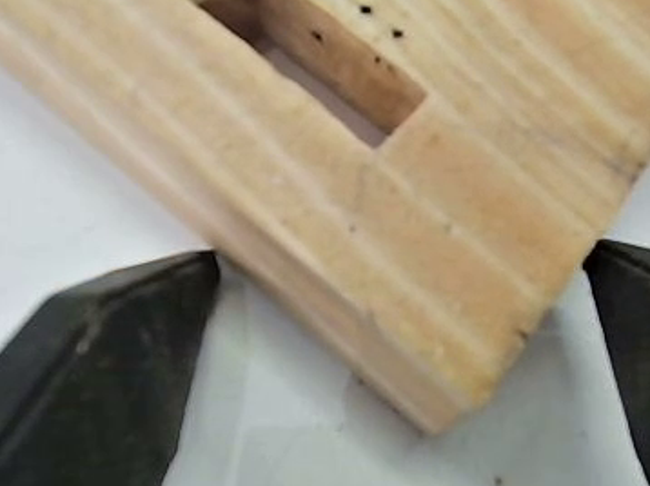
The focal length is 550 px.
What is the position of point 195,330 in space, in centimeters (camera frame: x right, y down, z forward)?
(-2.0, 1.4, 8.6)

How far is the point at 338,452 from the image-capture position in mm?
90

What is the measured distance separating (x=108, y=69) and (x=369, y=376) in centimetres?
5.7

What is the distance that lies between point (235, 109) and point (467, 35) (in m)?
0.039

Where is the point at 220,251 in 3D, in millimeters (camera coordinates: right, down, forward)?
(-18, 1, 97)

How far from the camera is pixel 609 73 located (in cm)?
8.4

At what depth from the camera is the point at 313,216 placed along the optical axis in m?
0.074

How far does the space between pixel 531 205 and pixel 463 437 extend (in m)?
0.042

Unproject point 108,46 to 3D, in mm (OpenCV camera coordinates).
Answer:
(-30, -27, 79)

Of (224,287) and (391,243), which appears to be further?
(224,287)

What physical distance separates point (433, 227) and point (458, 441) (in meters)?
0.041

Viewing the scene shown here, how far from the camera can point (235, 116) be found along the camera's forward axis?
78 millimetres

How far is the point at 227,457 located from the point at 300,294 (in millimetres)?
31

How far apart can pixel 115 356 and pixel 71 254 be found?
0.041 meters

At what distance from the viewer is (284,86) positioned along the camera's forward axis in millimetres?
80

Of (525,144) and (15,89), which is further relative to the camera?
(15,89)

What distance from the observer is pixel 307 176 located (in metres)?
0.076

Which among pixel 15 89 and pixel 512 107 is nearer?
pixel 512 107

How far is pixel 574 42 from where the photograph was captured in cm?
8.6

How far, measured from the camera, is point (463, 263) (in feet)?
0.238

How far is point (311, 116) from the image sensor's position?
79 mm
